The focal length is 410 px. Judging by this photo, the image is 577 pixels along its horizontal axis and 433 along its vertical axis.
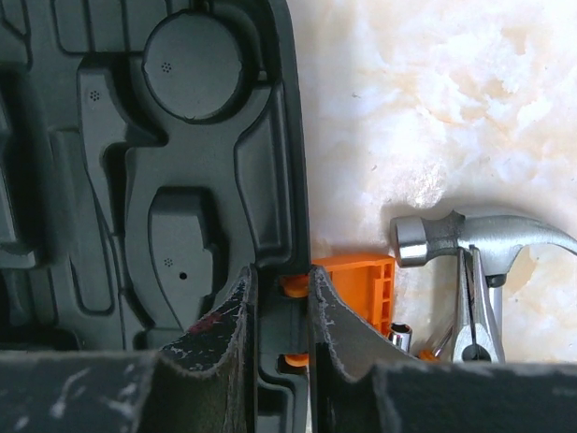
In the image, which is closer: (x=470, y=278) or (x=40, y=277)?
(x=470, y=278)

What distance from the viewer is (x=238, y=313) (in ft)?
0.322

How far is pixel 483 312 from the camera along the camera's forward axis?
15.2 cm

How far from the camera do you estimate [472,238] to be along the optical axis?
15.0 centimetres

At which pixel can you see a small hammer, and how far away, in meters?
(480,238), 0.150 meters

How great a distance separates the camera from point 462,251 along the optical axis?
15.2cm

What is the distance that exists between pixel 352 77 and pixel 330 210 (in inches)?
2.11

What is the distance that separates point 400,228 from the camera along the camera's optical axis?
6.07 inches

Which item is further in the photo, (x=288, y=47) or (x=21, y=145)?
(x=21, y=145)

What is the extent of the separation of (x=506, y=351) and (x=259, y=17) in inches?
6.76

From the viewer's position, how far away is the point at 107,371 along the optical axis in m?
0.034

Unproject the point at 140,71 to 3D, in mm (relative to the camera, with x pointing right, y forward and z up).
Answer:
(-54, 149, 53)

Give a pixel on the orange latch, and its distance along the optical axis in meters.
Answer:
(359, 289), 0.168 meters

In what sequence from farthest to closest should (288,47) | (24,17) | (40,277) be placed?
(40,277) → (24,17) → (288,47)

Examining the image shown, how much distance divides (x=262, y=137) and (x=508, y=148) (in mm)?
98

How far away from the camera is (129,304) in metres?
0.176

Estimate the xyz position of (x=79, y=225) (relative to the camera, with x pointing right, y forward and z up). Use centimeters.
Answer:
(-8.7, 16.9, -0.4)

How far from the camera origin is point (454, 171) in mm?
160

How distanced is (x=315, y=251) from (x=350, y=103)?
0.206ft
